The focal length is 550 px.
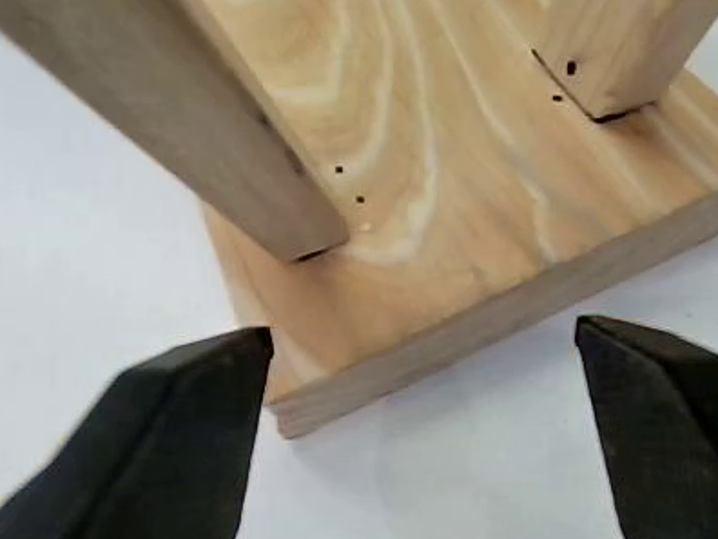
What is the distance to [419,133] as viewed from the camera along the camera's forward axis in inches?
6.21

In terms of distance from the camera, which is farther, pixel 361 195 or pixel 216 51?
pixel 361 195

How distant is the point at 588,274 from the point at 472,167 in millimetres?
42

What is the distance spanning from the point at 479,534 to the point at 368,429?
0.04 metres

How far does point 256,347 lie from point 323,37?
131mm

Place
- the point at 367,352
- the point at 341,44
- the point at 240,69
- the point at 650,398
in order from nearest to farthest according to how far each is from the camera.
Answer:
the point at 650,398 → the point at 240,69 → the point at 367,352 → the point at 341,44

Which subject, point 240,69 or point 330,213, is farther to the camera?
point 330,213

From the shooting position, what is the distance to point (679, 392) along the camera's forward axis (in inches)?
2.44

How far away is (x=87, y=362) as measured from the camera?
0.537ft

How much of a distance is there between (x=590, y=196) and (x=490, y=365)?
50mm

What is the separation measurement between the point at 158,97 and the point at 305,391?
6.8 cm

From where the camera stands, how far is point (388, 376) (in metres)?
0.13

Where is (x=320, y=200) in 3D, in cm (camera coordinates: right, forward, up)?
(-0.8, 12.5, 1.5)

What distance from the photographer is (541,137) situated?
0.15m

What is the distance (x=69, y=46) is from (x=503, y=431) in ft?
0.37

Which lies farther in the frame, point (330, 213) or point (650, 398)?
point (330, 213)

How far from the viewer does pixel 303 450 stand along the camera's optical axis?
5.34 inches

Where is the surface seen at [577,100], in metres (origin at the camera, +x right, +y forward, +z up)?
(0.062, 0.155, 0.047)

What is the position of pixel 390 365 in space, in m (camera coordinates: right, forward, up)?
(0.008, 0.131, -0.023)

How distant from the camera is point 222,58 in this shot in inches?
3.42

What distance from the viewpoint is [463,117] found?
0.16m

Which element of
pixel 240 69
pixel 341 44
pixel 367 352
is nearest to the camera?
pixel 240 69

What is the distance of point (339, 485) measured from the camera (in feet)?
0.42
